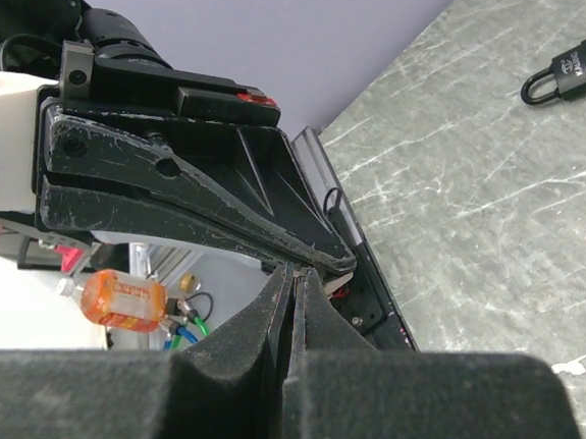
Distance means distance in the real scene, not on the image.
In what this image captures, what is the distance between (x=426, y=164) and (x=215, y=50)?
34.6 cm

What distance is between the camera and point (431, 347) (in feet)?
1.574

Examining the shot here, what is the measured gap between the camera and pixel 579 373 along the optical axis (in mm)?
370

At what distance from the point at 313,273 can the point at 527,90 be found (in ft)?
1.565

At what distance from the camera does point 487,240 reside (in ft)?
1.561

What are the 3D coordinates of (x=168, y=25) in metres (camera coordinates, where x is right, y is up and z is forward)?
(-0.170, 0.265, 0.612)

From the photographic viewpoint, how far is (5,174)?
6.91 inches

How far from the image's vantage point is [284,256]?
180mm

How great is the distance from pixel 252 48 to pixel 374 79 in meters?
0.219

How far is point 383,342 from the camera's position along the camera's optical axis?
0.525 metres

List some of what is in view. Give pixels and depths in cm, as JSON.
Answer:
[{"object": "black padlock", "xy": [571, 70], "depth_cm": 44.7}]

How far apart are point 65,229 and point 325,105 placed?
0.630 meters

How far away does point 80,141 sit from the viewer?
161 mm

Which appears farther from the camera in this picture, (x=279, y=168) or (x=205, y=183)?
(x=279, y=168)

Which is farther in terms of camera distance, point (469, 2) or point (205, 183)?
point (469, 2)

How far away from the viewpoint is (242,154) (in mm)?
199

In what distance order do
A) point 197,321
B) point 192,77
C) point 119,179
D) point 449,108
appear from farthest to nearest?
1. point 197,321
2. point 449,108
3. point 192,77
4. point 119,179

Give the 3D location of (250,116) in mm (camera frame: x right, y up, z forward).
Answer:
(-19, 47, 205)
